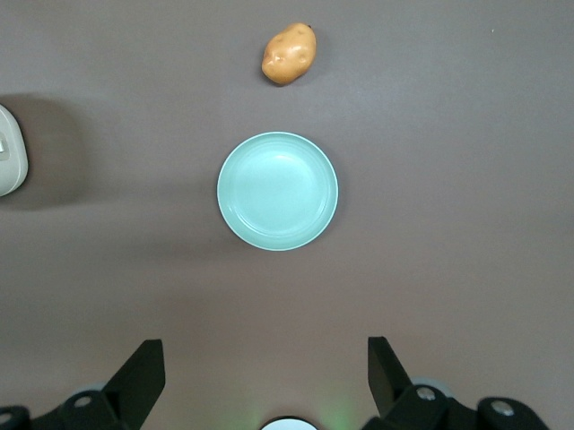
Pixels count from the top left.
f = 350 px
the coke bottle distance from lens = Not visible
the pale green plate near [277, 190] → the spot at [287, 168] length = 1.5 inches
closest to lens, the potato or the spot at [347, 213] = The potato
